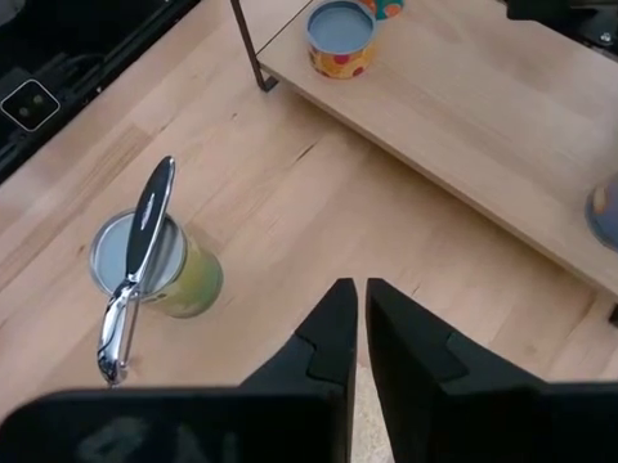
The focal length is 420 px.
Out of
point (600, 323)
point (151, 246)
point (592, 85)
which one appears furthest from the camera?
point (592, 85)

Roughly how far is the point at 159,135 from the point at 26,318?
212 mm

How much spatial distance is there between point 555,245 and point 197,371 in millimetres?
311

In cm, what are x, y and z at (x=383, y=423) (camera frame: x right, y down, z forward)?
(5.8, 15.0, 31.9)

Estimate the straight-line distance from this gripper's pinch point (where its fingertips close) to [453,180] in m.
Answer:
0.266

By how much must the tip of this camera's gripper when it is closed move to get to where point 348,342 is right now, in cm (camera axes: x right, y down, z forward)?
(-0.9, 0.0, -3.8)

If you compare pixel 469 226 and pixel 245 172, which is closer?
pixel 469 226

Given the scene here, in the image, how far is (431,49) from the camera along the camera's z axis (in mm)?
388

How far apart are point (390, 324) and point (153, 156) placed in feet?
1.317

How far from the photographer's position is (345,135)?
16.42 inches

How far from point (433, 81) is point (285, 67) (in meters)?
0.140

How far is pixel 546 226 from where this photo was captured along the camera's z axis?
0.324 m

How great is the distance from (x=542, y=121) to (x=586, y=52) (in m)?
0.090

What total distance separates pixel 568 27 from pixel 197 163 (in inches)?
15.75

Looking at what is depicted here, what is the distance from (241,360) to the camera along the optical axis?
356 mm

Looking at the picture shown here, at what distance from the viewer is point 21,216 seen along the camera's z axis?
422mm

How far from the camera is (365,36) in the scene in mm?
365

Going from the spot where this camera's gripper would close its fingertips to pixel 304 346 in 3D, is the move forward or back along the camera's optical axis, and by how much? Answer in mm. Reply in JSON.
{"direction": "back", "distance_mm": 40}

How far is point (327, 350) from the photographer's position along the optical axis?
0.066 m

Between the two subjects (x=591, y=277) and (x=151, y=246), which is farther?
(x=591, y=277)

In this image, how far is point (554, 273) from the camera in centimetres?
35.3

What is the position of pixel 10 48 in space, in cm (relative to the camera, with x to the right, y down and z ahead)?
(-39.1, -24.1, 55.9)

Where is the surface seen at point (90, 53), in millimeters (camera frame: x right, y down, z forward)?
(-237, -194, 459)

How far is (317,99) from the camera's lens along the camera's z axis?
1.260ft

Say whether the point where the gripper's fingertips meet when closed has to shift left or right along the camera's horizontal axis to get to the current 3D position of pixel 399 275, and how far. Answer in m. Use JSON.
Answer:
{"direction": "right", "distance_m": 0.066}

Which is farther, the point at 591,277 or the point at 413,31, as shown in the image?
the point at 413,31

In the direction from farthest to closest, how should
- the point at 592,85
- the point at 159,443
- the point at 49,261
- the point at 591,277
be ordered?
the point at 49,261 → the point at 592,85 → the point at 591,277 → the point at 159,443
